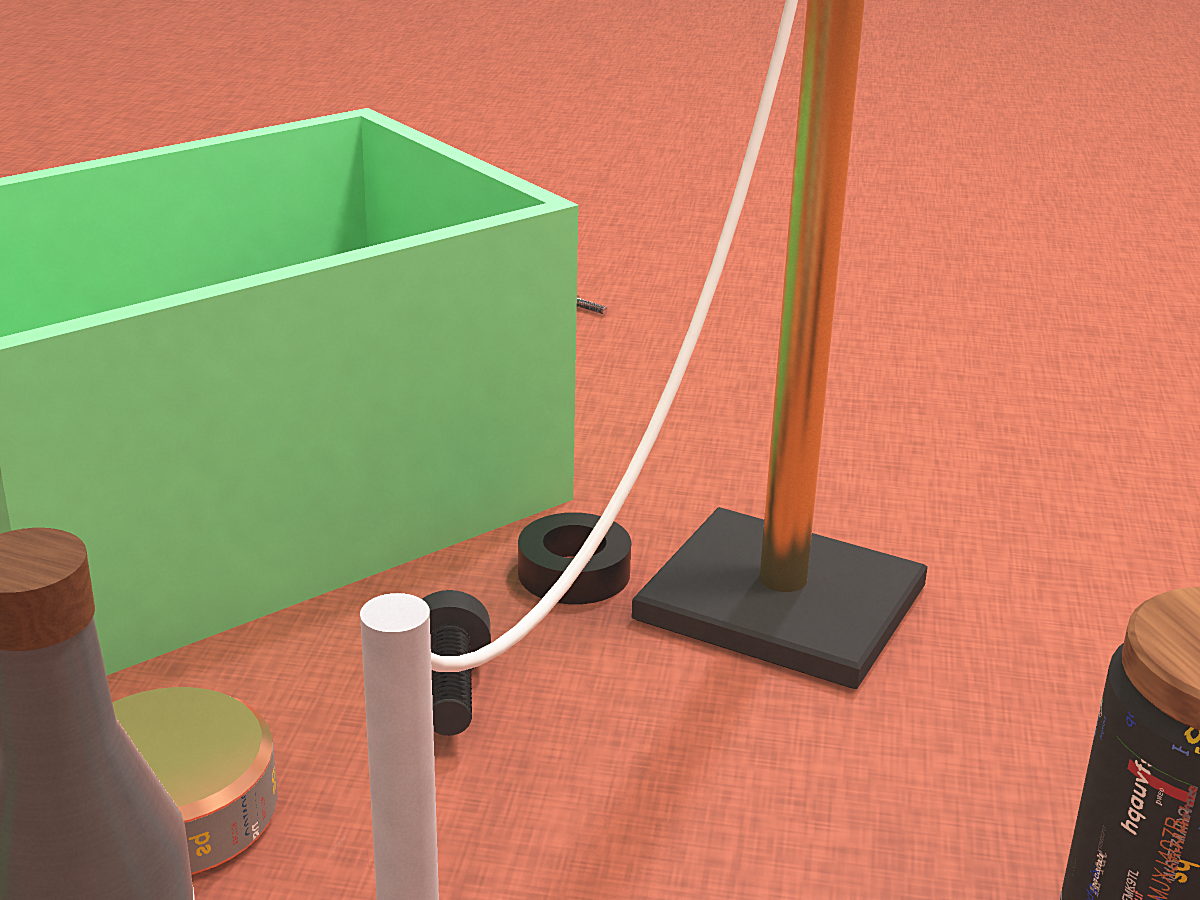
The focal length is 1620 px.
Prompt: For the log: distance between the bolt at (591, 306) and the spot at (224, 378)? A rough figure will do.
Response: The estimated distance from the spot at (224, 378) to the bolt at (591, 306) is 43 centimetres.

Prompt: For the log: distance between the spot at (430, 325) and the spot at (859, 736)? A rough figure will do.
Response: The estimated distance from the spot at (859, 736) to the spot at (430, 325) is 28 centimetres.

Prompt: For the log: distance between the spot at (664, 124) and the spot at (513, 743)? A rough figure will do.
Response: The estimated distance from the spot at (513, 743) to the spot at (664, 124) is 91 centimetres.

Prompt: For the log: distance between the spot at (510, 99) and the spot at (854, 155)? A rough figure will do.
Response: The estimated distance from the spot at (854, 155) to the spot at (510, 99) is 34 centimetres.

